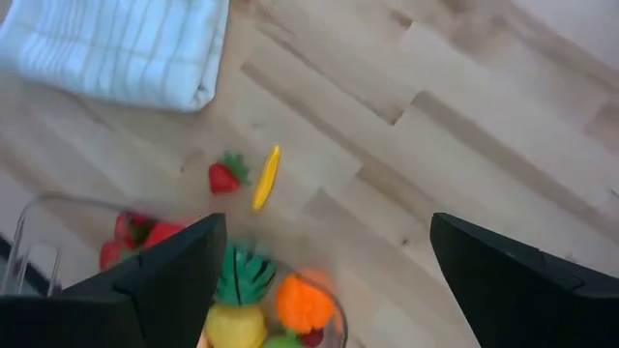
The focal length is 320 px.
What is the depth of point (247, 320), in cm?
27.4
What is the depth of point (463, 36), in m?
0.281
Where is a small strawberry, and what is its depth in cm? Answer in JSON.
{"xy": [224, 178], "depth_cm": 29.3}
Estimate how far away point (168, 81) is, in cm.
28.9
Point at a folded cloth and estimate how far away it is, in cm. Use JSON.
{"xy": [117, 48], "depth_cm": 30.9}
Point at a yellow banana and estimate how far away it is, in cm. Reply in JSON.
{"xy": [266, 178], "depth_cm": 30.4}
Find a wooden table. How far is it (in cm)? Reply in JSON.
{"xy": [406, 145], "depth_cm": 29.0}
